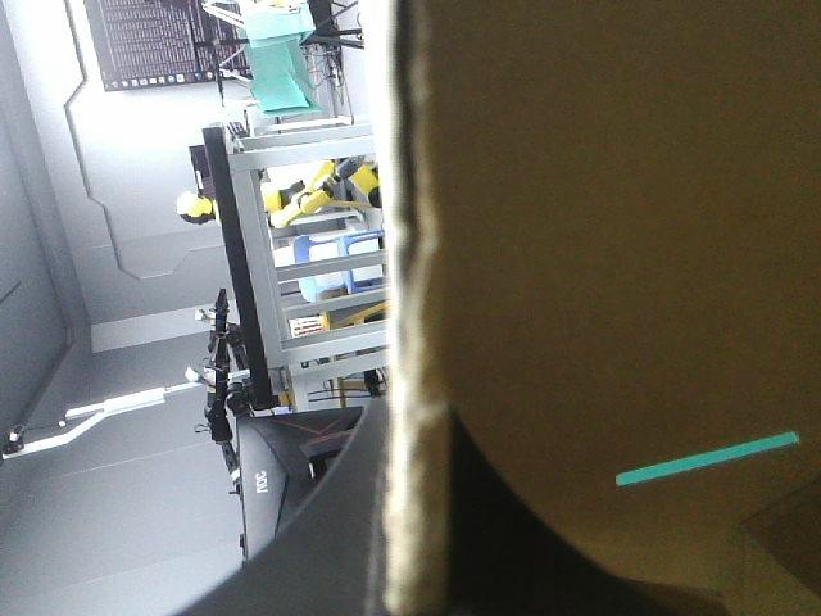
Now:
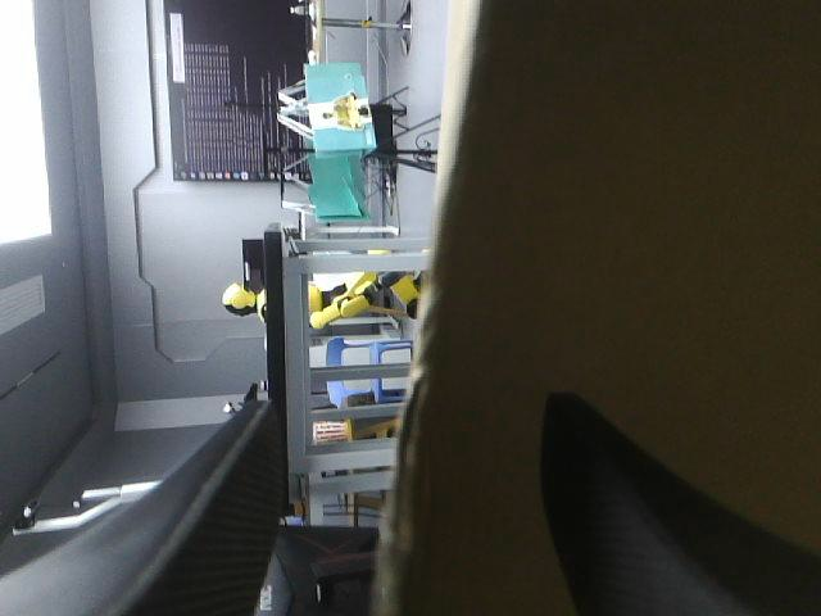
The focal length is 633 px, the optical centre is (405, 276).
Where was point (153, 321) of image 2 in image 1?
[111, 241]
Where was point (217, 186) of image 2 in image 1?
[152, 93]
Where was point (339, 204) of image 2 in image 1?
[284, 97]
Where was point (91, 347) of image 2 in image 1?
[52, 274]
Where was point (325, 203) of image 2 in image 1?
[269, 97]
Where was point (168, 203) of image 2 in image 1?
[103, 116]
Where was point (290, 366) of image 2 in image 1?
[253, 266]
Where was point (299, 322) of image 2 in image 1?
[256, 221]
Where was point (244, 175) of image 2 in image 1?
[179, 77]
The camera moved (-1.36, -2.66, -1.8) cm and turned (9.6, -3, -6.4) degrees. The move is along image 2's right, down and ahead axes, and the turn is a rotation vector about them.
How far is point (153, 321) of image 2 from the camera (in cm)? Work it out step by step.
In image 1: (111, 241)
Lens distortion: small
Corrected for the turn = (111, 241) rotated by (-9.6, 3, 6.4) degrees = (150, 317)
Parallax in y = 317 - 321 = -4 px, too small to triangulate
Depth by eye ≈ 446.1 cm
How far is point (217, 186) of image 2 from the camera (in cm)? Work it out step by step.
In image 1: (152, 93)
Lens distortion: small
Corrected for the turn = (152, 93) rotated by (-9.6, 3, 6.4) degrees = (213, 182)
Parallax in x = 213 - 217 = -4 px, too small to triangulate
Depth by eye ≈ 437.7 cm
